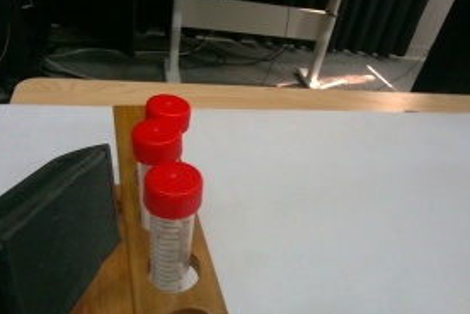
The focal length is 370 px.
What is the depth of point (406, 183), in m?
0.396
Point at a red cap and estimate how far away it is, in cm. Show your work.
Position in the image: (172, 178)
Endpoints: (143, 191), (201, 191)
Apparent size = 201 - 143 = 58 px
Real size ~ 2.0 cm
Distance from the camera = focal length * real size / apparent size = 370 * 2.0 / 58 = 12.8 cm
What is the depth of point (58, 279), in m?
0.066
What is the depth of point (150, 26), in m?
2.151
